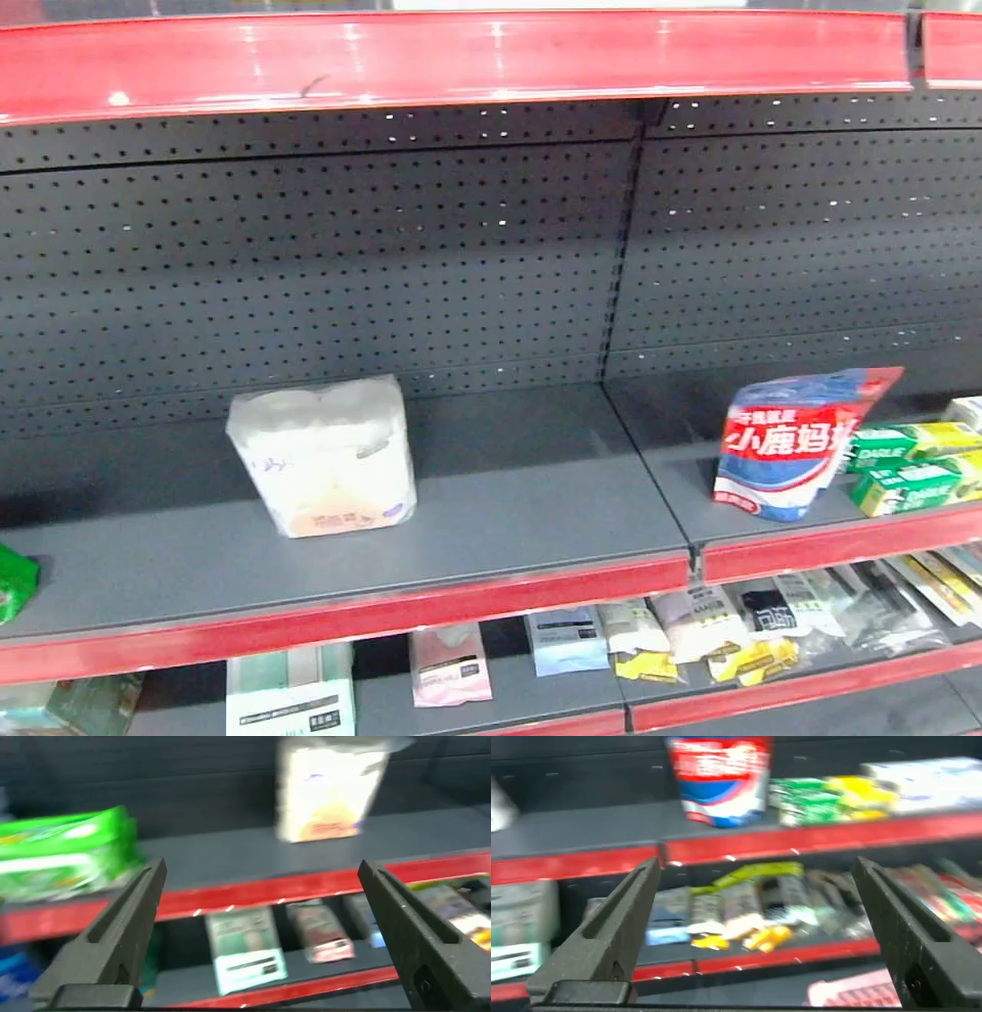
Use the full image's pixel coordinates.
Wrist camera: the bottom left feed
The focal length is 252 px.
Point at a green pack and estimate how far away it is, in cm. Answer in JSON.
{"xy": [66, 851], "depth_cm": 29.9}
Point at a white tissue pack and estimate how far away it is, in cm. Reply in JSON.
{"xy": [330, 785], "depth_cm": 37.8}
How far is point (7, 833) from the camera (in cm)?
30.5
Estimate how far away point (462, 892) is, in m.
0.81
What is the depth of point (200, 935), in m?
0.82
